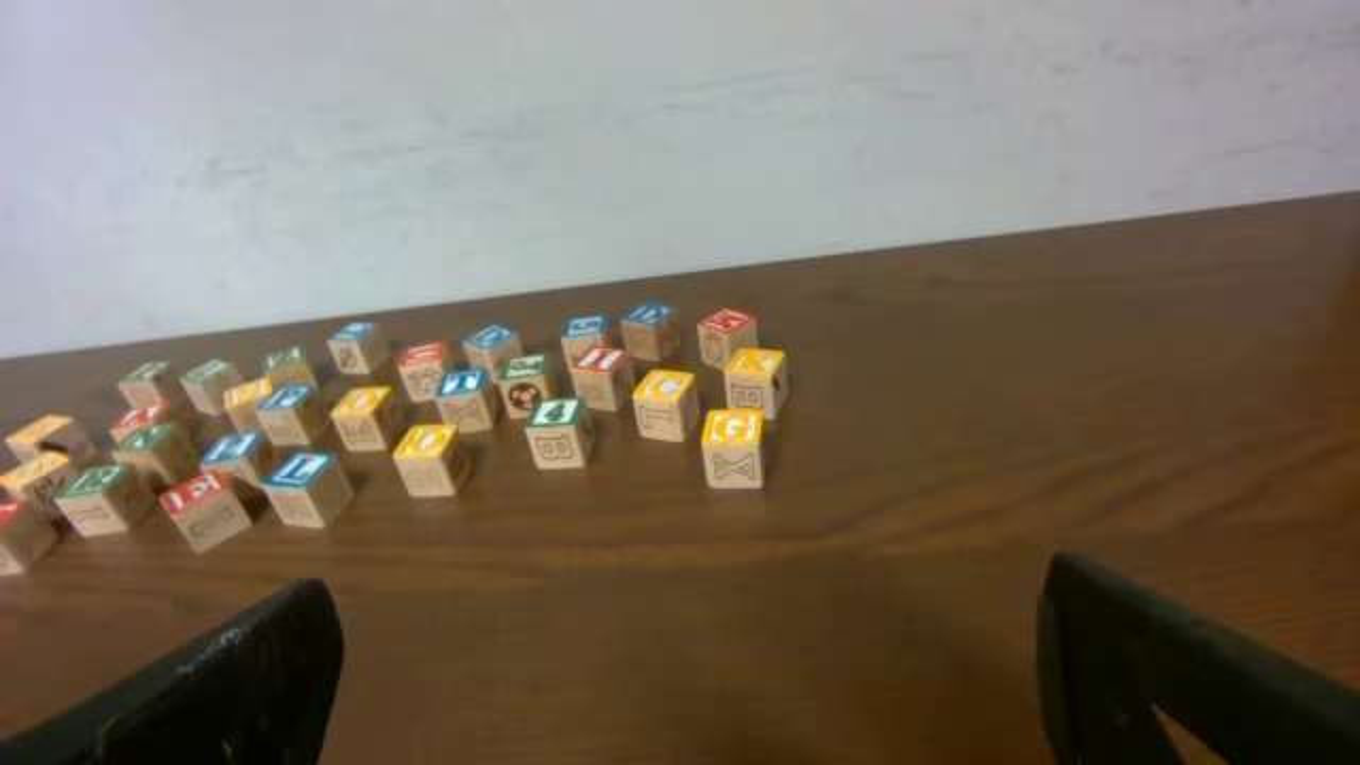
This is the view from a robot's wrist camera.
If sunlight bounced off a mirror at the wooden cube located at (668, 392) and landed on the wooden block located at (107, 500), which way in the frame would the reflected light travel, left or right?
left
A tool is carried from the wooden cube located at (668, 392) straight over to the wooden block located at (107, 500). Does it head left or right in the picture?
left
